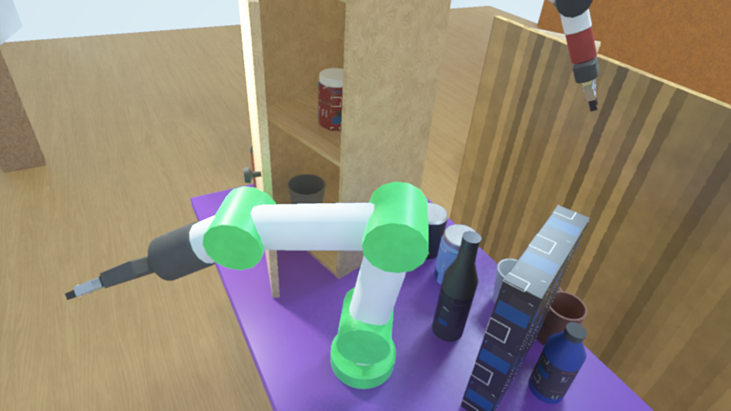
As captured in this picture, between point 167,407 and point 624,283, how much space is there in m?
1.443

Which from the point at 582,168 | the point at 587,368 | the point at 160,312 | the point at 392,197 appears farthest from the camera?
the point at 160,312

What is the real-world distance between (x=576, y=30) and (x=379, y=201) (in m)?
0.641

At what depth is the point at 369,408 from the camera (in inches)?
28.89

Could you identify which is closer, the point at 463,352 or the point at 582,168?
the point at 463,352

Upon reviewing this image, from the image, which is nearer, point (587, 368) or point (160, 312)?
point (587, 368)

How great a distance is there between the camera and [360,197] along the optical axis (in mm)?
872

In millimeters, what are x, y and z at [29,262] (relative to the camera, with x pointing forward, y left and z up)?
(2005, 1473, -249)

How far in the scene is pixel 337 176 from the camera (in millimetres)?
1226

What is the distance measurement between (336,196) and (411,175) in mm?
282

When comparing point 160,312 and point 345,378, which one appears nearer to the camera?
point 345,378

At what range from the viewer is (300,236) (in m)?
0.622

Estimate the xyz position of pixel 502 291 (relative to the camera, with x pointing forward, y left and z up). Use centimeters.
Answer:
(58.3, -17.4, -11.0)

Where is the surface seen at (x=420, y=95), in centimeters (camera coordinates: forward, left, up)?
(84.8, -10.2, 20.4)

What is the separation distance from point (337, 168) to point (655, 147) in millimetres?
740

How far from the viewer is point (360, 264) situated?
99.0 cm

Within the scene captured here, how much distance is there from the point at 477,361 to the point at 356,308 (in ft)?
0.635

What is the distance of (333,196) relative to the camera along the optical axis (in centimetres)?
117.9

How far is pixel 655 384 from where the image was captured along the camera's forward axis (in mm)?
1143

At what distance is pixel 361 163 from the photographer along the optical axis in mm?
825

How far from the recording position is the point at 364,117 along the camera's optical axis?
770mm

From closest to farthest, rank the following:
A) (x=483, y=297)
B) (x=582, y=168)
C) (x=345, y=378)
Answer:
1. (x=345, y=378)
2. (x=483, y=297)
3. (x=582, y=168)

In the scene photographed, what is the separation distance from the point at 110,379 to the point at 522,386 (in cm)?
143.7
